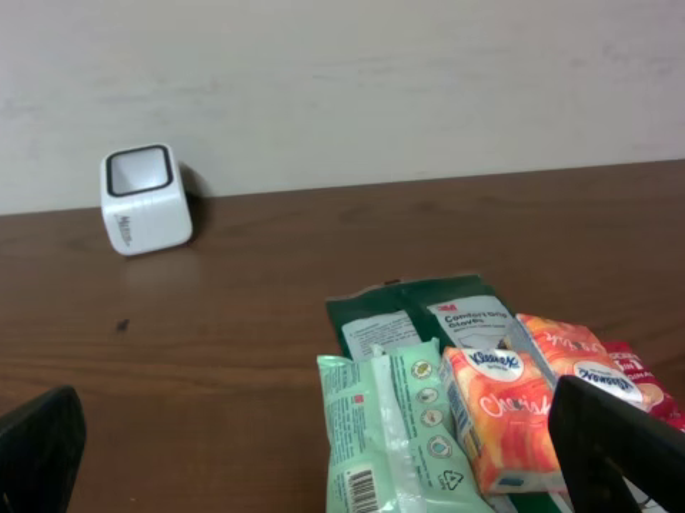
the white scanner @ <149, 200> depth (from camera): 47.0 cm
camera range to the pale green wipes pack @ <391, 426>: 25.9 cm
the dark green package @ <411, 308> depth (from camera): 37.5 cm
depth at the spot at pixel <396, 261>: 45.4 cm
